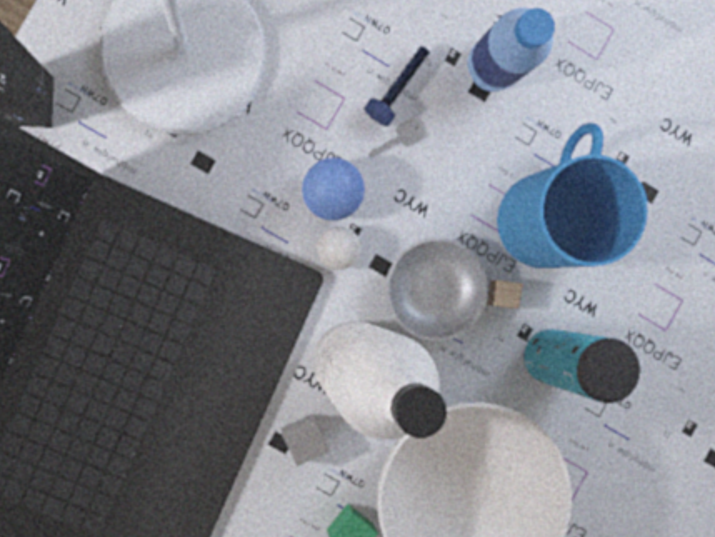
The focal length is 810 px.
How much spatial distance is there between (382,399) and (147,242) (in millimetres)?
319

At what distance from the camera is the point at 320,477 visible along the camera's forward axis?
29.71 inches

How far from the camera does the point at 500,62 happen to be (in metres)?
0.707

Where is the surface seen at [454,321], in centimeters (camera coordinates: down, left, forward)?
(4.9, -9.0, 76.3)

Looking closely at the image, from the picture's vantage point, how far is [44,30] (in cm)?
72.8

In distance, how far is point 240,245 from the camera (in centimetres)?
73.6

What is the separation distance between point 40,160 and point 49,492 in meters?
0.299

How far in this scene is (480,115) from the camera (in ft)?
2.563

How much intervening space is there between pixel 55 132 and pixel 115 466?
307 mm

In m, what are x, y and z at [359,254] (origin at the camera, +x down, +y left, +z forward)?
(-0.013, -0.001, 0.736)

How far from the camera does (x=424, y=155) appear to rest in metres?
0.773

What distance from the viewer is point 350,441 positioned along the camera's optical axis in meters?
0.759

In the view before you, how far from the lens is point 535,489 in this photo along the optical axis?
75.3cm

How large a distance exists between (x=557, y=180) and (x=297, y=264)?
0.262 meters

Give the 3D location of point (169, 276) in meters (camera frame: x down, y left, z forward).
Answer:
(0.007, 0.171, 0.727)

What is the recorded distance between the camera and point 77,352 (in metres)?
0.714
